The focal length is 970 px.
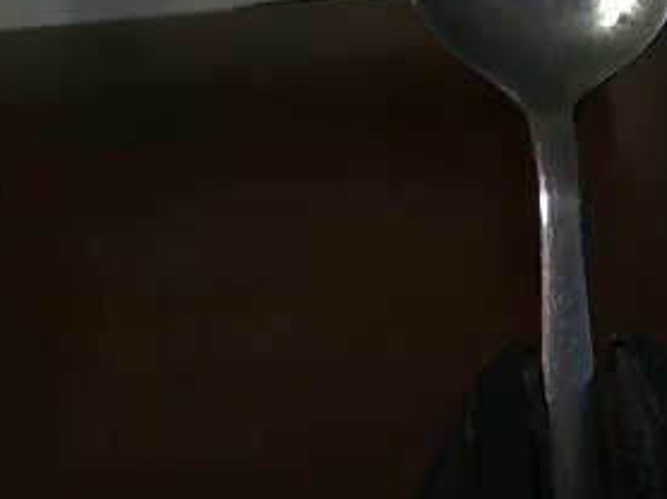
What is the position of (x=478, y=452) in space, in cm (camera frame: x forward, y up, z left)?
(8.3, -1.7, -1.3)

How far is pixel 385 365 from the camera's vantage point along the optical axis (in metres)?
0.270

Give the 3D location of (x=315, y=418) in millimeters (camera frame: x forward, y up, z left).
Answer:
(253, -43, 4)

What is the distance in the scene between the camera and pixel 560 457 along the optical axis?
3.46 inches

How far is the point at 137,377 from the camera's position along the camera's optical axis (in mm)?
287

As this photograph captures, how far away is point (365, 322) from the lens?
291 millimetres

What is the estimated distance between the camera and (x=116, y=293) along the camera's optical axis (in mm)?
338

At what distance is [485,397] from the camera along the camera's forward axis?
9.2 cm

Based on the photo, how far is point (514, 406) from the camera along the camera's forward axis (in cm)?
9.0

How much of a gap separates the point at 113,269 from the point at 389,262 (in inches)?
3.90

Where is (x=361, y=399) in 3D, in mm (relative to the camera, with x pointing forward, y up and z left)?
(258, -39, -8)

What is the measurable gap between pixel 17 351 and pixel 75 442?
0.060 m

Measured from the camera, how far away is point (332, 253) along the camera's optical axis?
33.6 cm

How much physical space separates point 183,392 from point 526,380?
7.59 inches

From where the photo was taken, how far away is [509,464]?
8.2 centimetres
